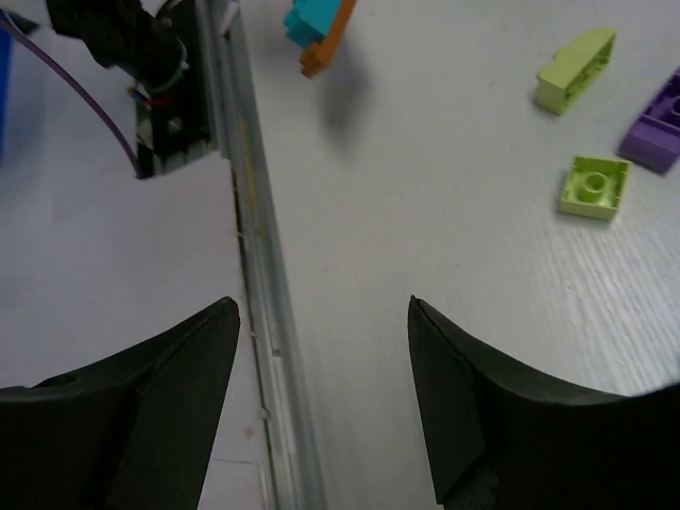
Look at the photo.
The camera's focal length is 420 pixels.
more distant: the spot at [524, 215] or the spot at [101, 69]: The spot at [101, 69]
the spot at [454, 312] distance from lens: 29 cm
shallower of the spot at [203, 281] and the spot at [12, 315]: The spot at [203, 281]
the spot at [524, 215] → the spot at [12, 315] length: 57 cm
